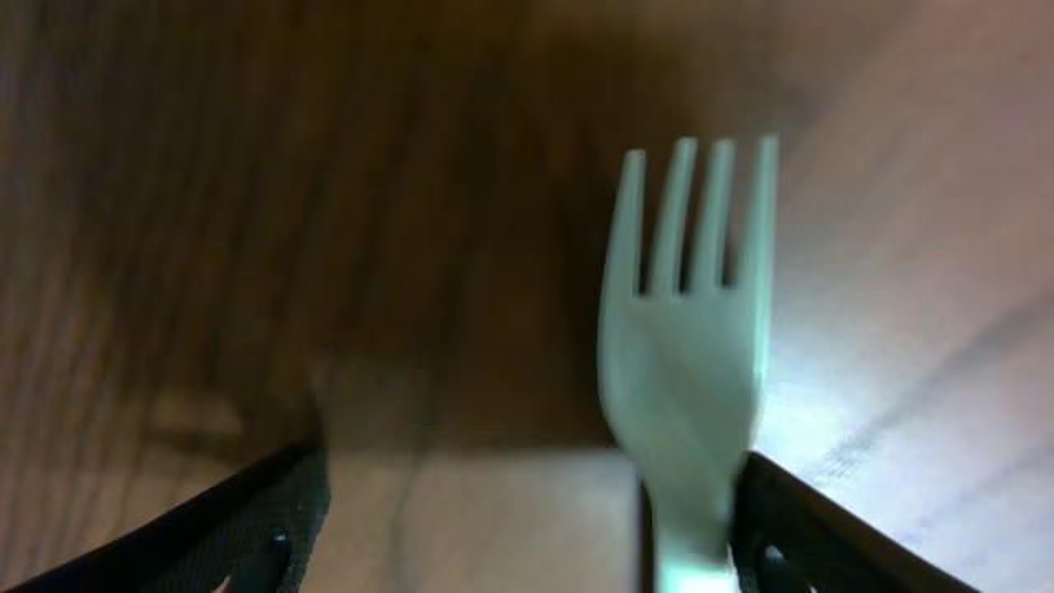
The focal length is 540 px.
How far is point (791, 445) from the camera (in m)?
0.093
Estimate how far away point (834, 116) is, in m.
0.074
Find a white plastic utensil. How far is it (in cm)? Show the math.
Location: (682, 336)
Endpoints: (597, 357), (765, 367)
Apparent size = √((765 - 597)² + (367 - 357)²) = 168 px
True size ≈ 2.7 cm
Distance from the camera = focal length · true size / apparent size = 540 · 2.7 / 168 = 8.7 cm
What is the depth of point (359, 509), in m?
0.100
